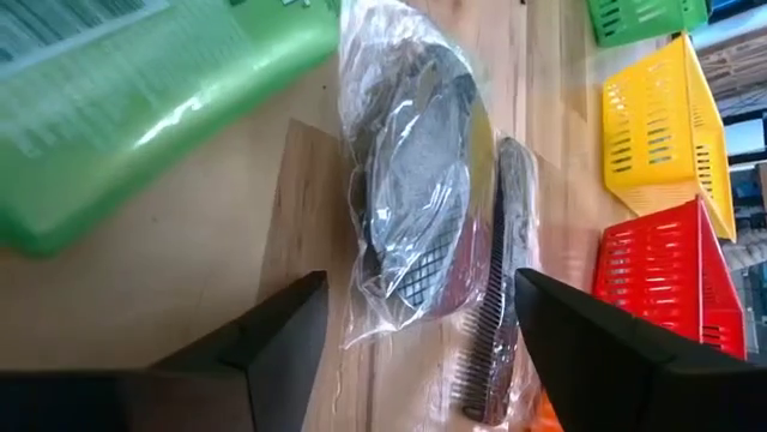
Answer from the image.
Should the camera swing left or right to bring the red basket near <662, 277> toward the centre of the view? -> right
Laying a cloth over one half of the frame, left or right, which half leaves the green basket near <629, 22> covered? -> right
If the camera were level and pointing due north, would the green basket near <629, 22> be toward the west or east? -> east
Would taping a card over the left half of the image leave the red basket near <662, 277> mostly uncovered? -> yes
